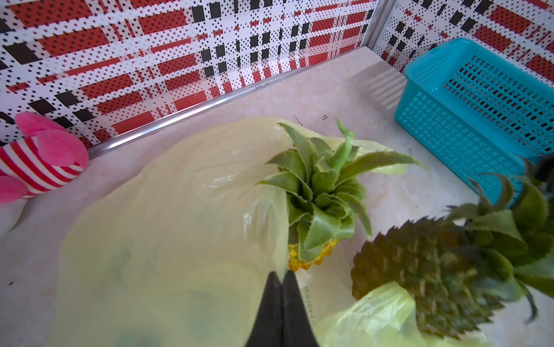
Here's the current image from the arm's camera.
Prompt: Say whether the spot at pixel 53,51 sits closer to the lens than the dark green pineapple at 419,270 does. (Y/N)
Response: N

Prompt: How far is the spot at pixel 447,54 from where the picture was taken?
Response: 45.1 cm

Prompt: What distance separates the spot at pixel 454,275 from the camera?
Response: 14.5 cm

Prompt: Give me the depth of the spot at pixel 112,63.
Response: 30.0 cm

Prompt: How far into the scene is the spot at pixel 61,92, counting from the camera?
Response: 28.7 cm

